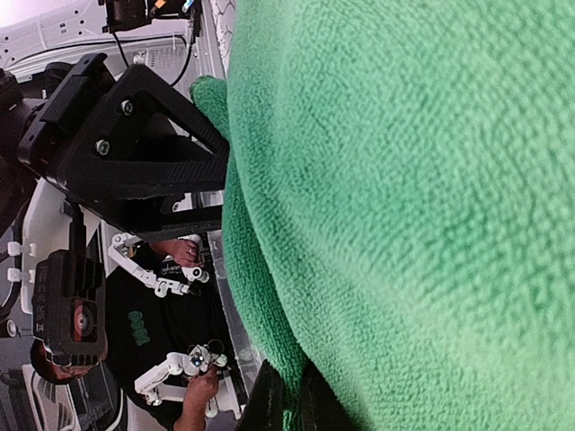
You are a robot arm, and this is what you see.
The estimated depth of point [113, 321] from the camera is 92.9 centimeters.
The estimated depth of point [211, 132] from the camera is 11.8 centimeters.
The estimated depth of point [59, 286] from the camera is 10.5 centimeters.
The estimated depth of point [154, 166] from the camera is 11.0 centimeters.
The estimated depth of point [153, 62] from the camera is 68.4 centimeters.
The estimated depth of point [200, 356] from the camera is 85.5 centimeters.
